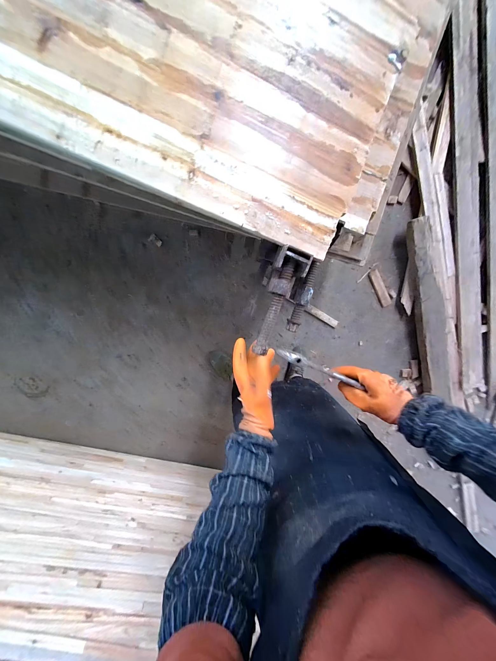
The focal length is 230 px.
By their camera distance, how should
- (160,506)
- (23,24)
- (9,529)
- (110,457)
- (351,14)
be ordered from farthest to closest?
(110,457)
(160,506)
(9,529)
(351,14)
(23,24)

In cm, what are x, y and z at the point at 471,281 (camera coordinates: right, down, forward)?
(109.9, -23.9, 112.5)

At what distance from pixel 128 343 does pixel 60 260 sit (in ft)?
1.496

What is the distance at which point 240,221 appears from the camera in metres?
0.375

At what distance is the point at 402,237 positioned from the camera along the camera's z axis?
1.090 meters

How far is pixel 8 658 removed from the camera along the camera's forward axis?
457mm

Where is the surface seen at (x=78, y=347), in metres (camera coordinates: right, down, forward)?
(-0.777, 0.077, 1.053)

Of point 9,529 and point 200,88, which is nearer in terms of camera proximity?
point 200,88

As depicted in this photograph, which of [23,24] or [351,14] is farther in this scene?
[351,14]

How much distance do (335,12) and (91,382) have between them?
134.2 centimetres

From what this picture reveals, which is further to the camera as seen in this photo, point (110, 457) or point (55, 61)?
point (110, 457)

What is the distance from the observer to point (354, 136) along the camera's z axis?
1.231ft

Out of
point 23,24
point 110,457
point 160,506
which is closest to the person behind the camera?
point 23,24

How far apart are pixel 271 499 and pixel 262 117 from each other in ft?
2.180

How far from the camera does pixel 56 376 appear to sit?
3.447ft

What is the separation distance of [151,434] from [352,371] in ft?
3.510

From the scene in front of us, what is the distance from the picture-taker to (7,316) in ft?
3.382

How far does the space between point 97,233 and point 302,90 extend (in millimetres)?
996

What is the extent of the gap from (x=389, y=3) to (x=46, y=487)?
145.5 centimetres

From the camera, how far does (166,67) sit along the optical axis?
323 millimetres

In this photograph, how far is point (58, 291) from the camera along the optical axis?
102.8cm

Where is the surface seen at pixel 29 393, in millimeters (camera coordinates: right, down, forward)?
(-997, 288, 1045)

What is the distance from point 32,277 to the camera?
101.2 cm
